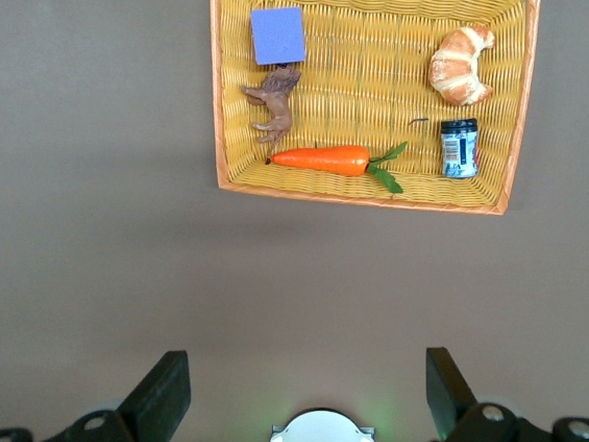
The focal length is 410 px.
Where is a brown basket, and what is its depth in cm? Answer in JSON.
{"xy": [376, 23], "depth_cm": 53.5}
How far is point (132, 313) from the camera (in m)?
0.661
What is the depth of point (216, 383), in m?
0.692
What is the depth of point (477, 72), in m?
0.547
